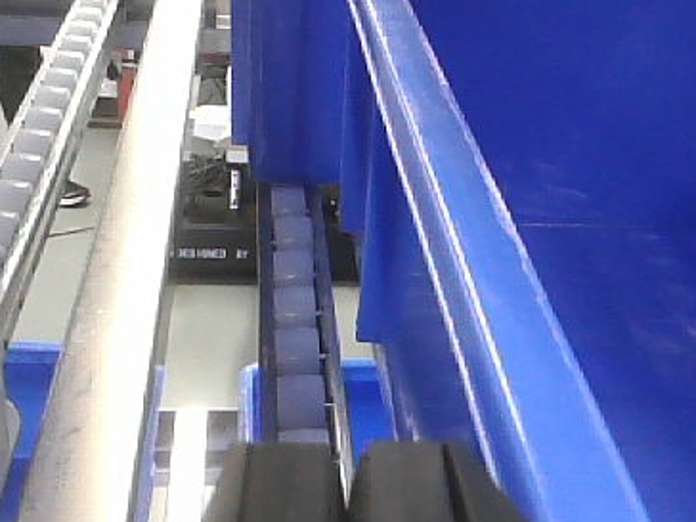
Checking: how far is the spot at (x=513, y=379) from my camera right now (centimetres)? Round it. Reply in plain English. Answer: 17 centimetres, roughly.
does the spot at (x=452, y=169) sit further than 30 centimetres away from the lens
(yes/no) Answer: No.
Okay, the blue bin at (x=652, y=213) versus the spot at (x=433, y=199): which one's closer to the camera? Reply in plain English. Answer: The spot at (x=433, y=199) is the nearer one.
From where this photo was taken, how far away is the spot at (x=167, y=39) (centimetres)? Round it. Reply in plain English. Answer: 75 centimetres.
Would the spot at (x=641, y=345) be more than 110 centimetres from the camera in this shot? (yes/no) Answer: No.
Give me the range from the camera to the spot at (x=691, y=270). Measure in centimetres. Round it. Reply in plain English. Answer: Looks like 53 centimetres.
